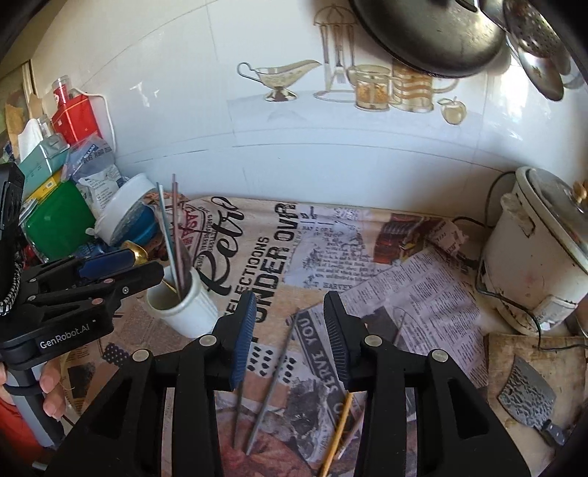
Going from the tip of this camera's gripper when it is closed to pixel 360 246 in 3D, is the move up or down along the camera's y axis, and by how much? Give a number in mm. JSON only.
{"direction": "up", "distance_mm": 30}

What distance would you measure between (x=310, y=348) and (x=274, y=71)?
1.367 ft

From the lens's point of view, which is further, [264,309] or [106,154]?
[106,154]

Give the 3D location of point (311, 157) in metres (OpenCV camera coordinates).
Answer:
(0.043, -0.149, 0.379)

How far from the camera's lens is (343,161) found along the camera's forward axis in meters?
0.37

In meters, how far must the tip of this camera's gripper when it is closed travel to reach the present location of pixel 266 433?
0.22

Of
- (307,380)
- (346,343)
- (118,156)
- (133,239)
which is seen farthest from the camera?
(118,156)

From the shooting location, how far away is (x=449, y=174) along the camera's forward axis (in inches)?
12.44

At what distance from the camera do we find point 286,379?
0.27 metres

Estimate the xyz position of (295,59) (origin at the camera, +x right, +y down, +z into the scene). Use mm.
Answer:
(12, -273, 257)

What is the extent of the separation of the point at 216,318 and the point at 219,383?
29.3cm

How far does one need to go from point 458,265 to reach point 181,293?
0.48 m

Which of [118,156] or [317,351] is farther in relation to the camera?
[118,156]

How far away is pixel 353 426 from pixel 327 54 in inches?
19.86

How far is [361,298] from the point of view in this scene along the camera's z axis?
33.6 centimetres

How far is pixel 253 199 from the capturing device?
0.45 metres

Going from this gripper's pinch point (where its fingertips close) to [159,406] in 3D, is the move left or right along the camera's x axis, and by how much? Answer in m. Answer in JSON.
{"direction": "left", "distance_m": 0.046}

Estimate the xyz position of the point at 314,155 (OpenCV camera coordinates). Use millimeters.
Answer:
(47, -152, 374)

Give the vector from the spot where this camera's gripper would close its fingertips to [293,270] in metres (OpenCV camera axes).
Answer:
(0.009, 0.012, 0.264)

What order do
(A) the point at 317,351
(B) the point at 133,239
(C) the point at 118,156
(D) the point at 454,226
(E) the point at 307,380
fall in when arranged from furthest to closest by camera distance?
1. (C) the point at 118,156
2. (B) the point at 133,239
3. (D) the point at 454,226
4. (A) the point at 317,351
5. (E) the point at 307,380

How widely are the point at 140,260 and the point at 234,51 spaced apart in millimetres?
355

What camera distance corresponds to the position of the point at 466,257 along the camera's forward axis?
32.5 cm

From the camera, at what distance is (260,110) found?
1.096 feet

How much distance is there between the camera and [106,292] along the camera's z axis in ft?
0.33

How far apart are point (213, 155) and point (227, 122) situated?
0.09 meters

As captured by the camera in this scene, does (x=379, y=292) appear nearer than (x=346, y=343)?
No

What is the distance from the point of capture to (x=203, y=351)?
7.1 centimetres
